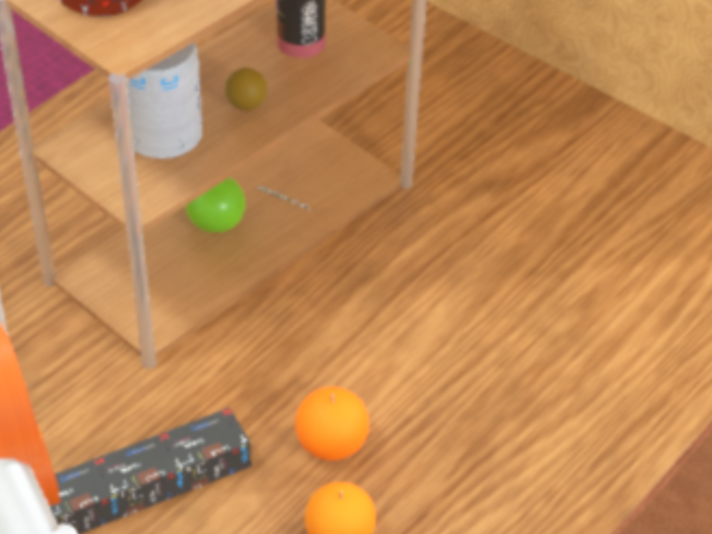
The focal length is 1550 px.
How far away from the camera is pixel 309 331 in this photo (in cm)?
152.2

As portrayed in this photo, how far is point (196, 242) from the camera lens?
5.221 ft

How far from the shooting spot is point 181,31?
128.0 centimetres

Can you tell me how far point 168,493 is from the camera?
4.493ft

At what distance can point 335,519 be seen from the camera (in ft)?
4.28

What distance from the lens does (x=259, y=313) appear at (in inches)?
60.47

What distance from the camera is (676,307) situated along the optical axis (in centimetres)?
155.9

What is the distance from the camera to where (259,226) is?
1.61 m
